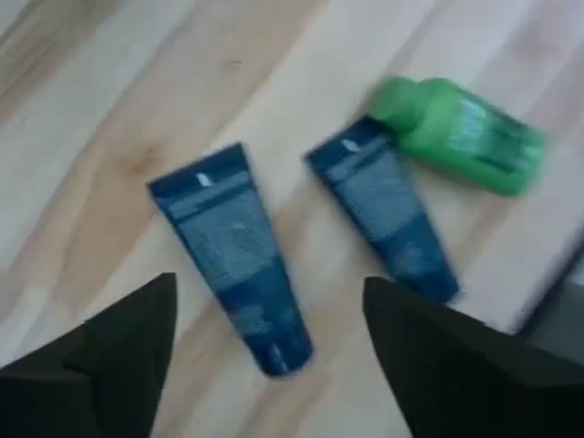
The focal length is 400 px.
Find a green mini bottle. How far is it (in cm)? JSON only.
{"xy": [464, 118], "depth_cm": 18.3}
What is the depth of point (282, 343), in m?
0.178
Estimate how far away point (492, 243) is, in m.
0.241
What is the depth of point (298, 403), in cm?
21.9
